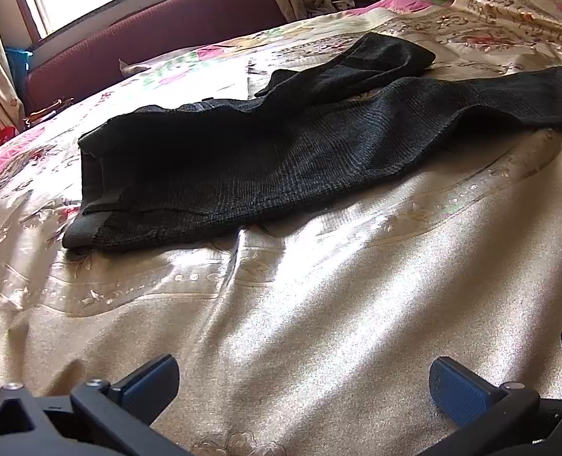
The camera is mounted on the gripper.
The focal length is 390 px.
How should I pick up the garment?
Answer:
Pinch a raised fold of the fabric and lift slowly, taking care not to grab the cover underneath.
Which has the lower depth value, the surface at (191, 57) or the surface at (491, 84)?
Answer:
Closer: the surface at (491, 84)
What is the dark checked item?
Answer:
A garment, apparently trousers
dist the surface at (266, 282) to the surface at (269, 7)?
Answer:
Close to 212.3 cm.
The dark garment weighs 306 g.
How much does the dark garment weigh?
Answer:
The dark garment weighs 306 g.
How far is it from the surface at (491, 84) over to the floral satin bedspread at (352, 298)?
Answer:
They're about 37.0 cm apart.
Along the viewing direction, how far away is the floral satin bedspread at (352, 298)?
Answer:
It's roughly 19.7 cm from the lens.
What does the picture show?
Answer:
A robot gripper's two fingers face a dark garment, apparently a pair of trousers, lying on a shiny patterned cover.
